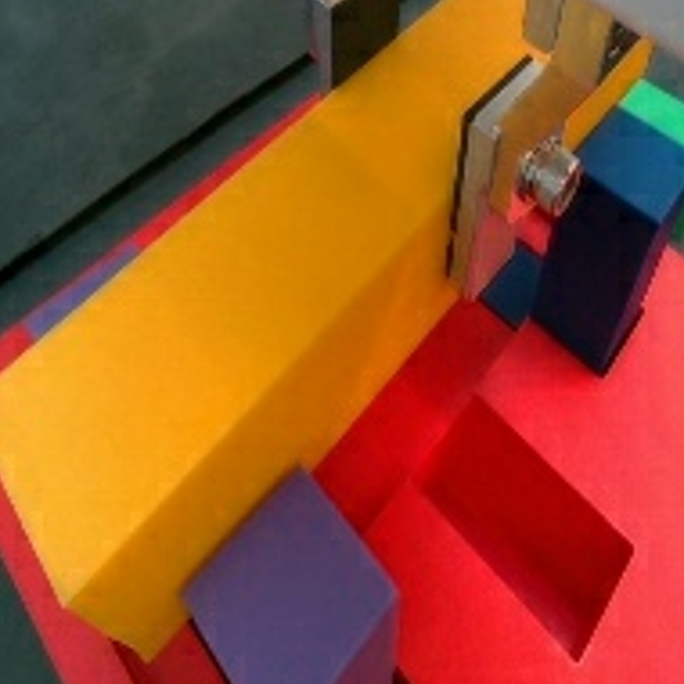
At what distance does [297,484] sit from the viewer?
0.400ft

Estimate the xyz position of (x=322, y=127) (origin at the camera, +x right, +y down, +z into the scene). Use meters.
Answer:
(-0.004, -0.036, 0.127)

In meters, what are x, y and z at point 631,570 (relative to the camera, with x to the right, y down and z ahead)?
(0.086, 0.051, 0.162)

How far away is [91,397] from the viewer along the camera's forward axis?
9.9cm

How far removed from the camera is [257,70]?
36.2 centimetres

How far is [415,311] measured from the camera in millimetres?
134

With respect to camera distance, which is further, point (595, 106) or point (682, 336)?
point (682, 336)

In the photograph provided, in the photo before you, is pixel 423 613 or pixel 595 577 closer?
pixel 423 613

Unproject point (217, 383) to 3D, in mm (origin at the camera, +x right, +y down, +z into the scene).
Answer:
(-21, 5, 99)

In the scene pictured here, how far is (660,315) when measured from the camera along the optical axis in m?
0.204

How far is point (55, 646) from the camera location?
16.0 centimetres

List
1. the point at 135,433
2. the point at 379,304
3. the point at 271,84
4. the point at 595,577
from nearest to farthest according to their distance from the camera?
1. the point at 135,433
2. the point at 379,304
3. the point at 595,577
4. the point at 271,84

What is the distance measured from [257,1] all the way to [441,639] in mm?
314

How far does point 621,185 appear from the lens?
0.159 meters

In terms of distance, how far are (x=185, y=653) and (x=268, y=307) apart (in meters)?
0.102

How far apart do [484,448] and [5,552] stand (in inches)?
6.05

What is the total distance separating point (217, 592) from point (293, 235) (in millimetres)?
54

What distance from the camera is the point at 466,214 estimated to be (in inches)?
4.58

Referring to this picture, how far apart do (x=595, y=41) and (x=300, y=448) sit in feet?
0.264

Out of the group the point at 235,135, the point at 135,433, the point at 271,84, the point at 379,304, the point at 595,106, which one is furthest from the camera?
the point at 271,84

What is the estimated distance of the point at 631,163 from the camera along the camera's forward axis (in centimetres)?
16.3

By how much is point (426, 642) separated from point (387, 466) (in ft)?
0.159

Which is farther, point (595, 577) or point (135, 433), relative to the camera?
point (595, 577)
